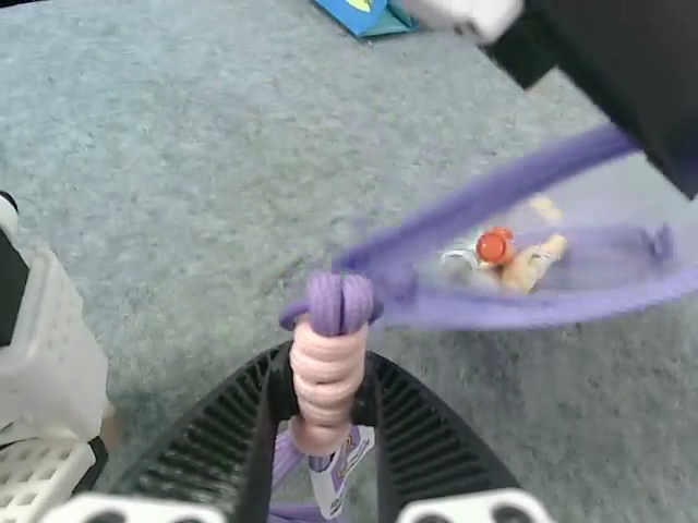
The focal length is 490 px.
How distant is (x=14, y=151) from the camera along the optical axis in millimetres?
363

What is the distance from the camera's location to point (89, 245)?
12.28 inches

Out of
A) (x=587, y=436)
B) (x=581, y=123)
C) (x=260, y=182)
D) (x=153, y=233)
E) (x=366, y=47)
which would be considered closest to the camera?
(x=587, y=436)

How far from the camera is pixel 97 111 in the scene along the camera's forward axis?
1.320 feet

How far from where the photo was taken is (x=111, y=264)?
30.4 cm

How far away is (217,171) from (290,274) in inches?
4.45

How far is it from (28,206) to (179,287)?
0.422 feet

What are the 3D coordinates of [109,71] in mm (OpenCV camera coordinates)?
(-225, -171, 442)

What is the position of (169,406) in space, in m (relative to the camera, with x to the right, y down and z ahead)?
(-0.096, 0.073, 0.249)

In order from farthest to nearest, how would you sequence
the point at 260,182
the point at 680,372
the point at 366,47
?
the point at 366,47 > the point at 260,182 > the point at 680,372

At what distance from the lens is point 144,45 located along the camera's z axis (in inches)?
18.77

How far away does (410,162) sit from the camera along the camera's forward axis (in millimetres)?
391

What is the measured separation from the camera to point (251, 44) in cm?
49.3

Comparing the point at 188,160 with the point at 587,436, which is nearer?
the point at 587,436

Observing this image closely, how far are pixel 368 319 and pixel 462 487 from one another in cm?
3.6

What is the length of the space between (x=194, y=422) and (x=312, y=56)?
462mm

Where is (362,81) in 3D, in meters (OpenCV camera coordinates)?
(0.002, -0.171, 0.464)

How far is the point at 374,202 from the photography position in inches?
14.10

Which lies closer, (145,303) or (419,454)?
(419,454)

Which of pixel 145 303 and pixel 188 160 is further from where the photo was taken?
pixel 188 160

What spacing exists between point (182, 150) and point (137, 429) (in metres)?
0.219

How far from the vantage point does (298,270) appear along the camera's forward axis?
1.024 ft

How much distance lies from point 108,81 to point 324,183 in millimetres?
228
